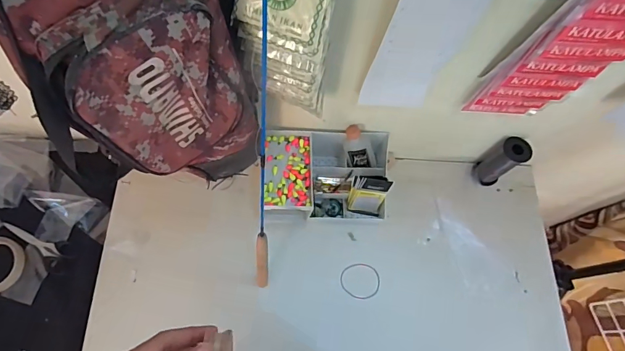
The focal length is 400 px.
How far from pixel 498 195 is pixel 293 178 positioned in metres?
0.413

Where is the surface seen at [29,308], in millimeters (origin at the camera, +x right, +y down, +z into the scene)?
(-467, 220, 613)

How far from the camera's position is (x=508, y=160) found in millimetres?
739

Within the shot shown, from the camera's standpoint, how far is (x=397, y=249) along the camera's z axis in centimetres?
75.1

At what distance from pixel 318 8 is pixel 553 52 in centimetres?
28.2

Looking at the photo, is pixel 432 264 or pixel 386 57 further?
pixel 432 264

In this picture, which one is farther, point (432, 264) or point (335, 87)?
point (432, 264)

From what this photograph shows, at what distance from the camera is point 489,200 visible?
807mm

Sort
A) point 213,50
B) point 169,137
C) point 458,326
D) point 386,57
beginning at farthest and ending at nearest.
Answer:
point 458,326
point 386,57
point 169,137
point 213,50

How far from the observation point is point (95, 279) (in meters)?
0.655

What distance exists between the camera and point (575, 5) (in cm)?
41.1

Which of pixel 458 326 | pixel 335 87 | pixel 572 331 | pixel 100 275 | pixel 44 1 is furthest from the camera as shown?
pixel 572 331

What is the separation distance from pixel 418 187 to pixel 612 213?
0.588m

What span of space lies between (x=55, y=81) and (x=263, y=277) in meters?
0.440

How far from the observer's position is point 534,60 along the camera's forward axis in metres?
0.489

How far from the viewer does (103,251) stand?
66.9 centimetres

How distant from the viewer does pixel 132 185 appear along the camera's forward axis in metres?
0.714

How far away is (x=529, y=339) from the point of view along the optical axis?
716 millimetres

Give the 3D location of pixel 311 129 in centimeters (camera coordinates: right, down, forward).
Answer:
(-0.3, -8.1, 69.6)

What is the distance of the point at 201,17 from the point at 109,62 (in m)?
0.083

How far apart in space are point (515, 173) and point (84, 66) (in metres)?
0.794

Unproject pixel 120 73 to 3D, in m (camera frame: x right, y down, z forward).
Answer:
(-0.157, -0.084, 0.309)

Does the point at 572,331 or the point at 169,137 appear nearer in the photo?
the point at 169,137
